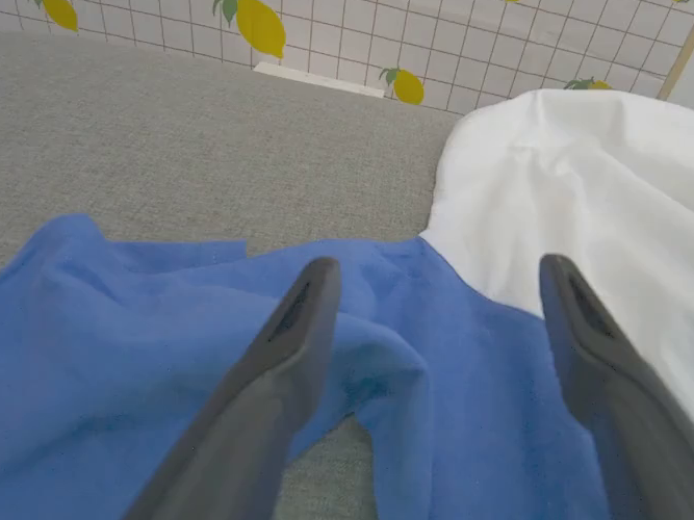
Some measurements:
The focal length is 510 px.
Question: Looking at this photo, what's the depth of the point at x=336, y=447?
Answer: I'd say 174 mm.

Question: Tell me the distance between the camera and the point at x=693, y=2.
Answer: Depth: 688 mm.

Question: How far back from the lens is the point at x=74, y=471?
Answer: Approximately 153 mm.

